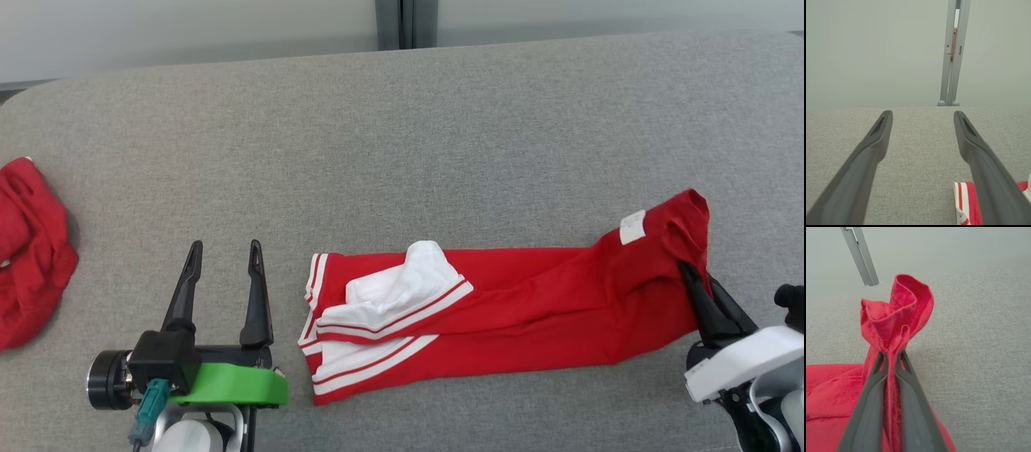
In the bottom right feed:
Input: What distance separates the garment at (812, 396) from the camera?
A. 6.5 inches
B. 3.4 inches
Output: A.
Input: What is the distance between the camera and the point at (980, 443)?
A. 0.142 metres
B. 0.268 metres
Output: A.
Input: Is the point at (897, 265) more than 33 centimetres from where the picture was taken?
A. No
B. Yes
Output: B.
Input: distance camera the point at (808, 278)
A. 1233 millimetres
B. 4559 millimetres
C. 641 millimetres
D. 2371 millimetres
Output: C.
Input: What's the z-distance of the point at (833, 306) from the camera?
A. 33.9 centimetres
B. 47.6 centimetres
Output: A.
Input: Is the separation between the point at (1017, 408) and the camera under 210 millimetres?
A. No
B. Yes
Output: B.
